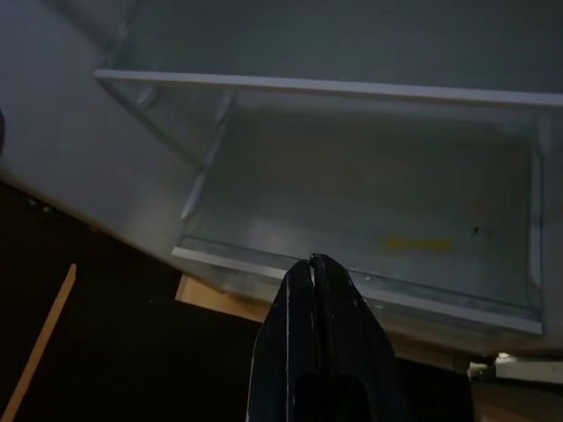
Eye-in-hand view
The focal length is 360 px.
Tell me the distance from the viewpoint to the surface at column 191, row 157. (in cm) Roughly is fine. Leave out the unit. 51
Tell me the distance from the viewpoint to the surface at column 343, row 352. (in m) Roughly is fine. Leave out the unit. 0.07
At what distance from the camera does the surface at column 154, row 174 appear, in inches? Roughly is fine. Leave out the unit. 18
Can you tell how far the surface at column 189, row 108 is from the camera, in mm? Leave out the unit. 491
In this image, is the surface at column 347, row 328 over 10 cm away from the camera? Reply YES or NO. NO.
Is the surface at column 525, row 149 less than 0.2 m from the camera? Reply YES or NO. NO.
